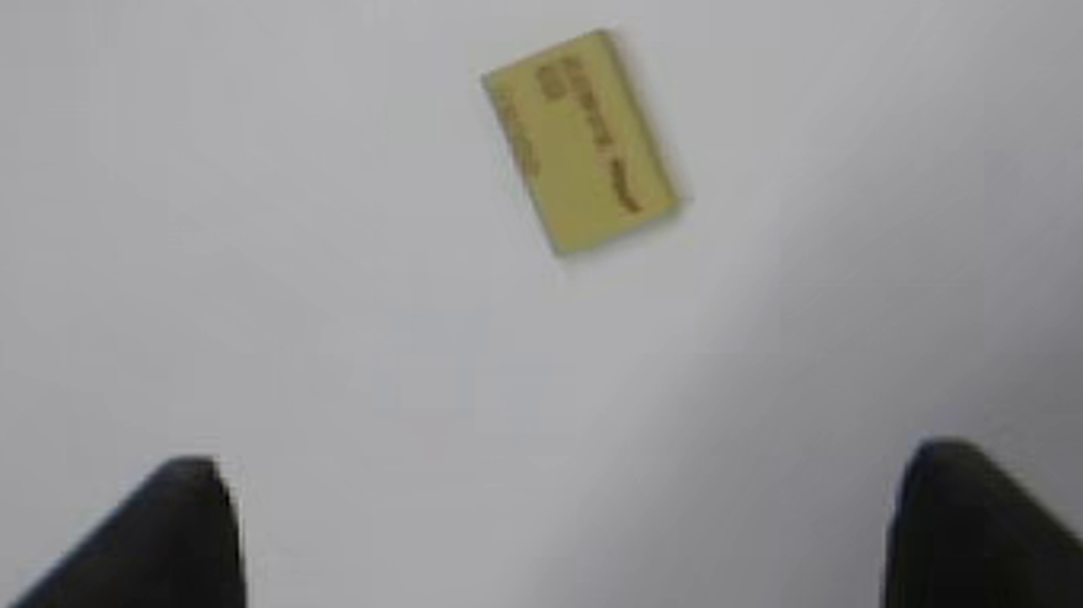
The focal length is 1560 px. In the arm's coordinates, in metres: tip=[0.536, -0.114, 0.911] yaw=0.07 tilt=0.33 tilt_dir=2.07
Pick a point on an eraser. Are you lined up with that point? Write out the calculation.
Eraser: at (578, 141)
Going straight down, the gripper lands at: (664, 295)
Gap right in the image ≈ -0.013 m
Gap up in the image ≈ 0.026 m
Image right, in the arm's axes = (cos(yaw), sin(yaw)) = (cos(0.07), sin(0.07)) = (0.998, 0.070)
Image up, in the arm's axes = (-sin(yaw), cos(yaw)) = (-0.070, 0.998)
Move = gap right * image right + gap up * image up = -0.013 * (0.998, 0.070) + 0.026 * (-0.070, 0.998) = (-0.015, 0.025) m
Target = tip + move = (0.536, -0.114) + (-0.015, 0.025) = (0.521, -0.089) m
Length of the move = sqrt((-0.015)^2 + 0.025^2) = 0.029 m
Lined up (within 0.02 m)? 0.029 >= 0.02, so no
